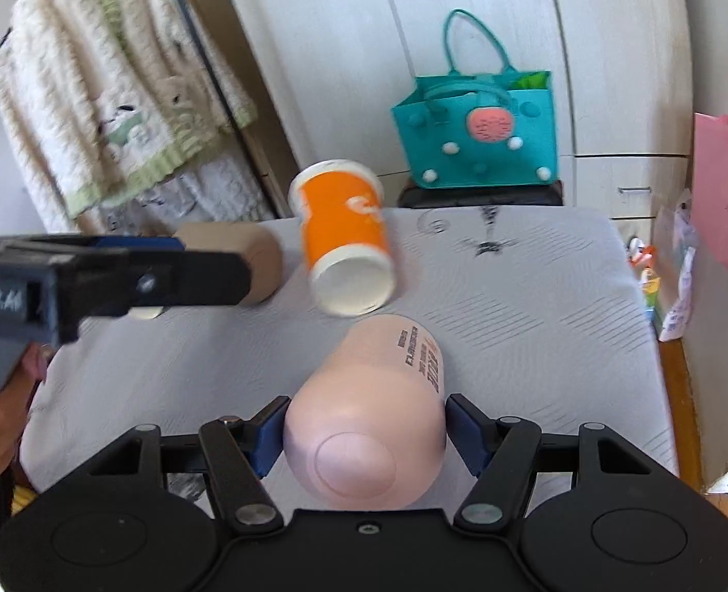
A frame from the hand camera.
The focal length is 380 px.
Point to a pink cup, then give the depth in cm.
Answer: (x=378, y=406), 11.2 centimeters
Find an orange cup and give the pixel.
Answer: (x=348, y=236)
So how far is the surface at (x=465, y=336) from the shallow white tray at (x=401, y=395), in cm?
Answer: I can't answer that: there isn't a shallow white tray in the photo.
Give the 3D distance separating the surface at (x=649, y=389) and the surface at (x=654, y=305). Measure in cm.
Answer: 94.7 centimeters.
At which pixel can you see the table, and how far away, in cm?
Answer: (x=543, y=318), 24.9 centimeters
